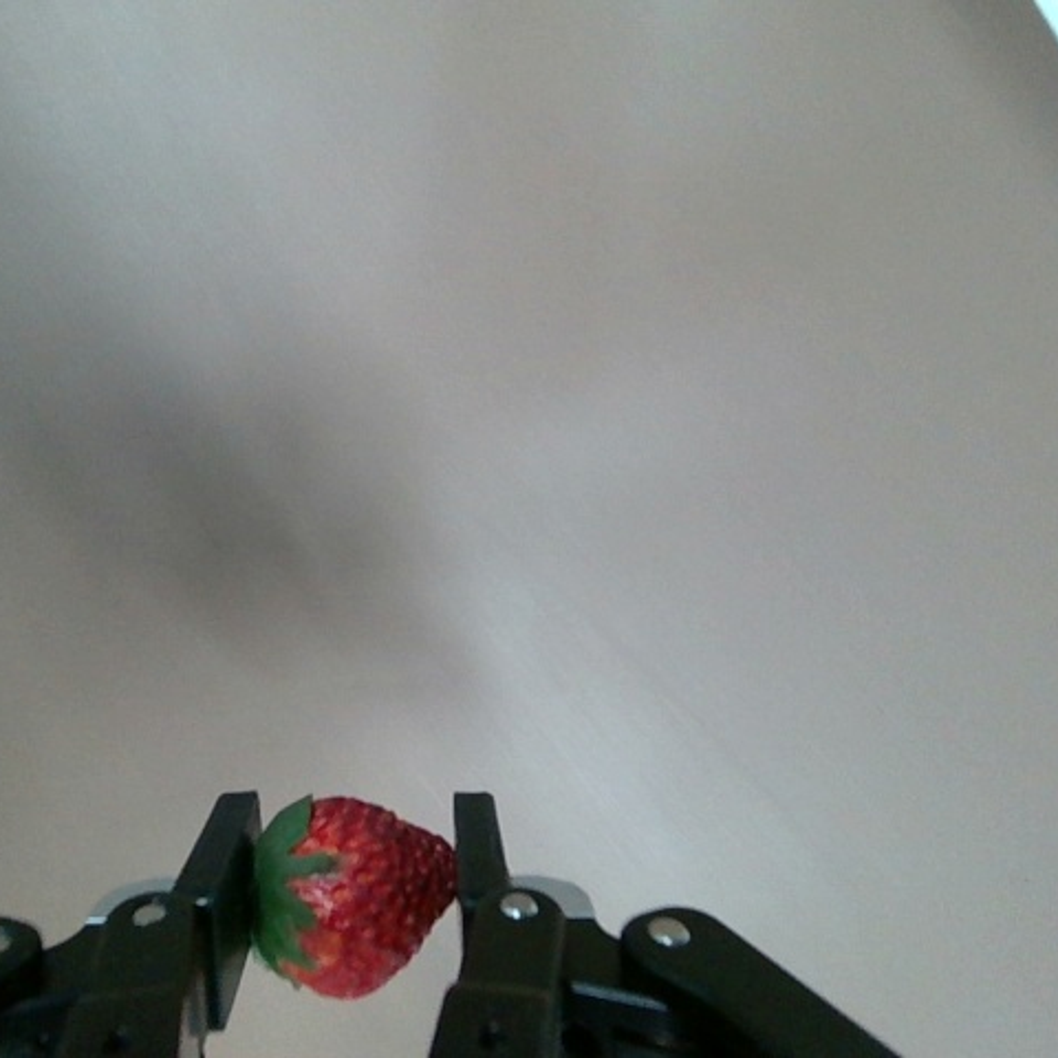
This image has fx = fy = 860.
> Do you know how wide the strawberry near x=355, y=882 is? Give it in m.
Just about 0.030 m.
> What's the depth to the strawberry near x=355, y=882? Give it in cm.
The camera is 13.1 cm from the strawberry near x=355, y=882.
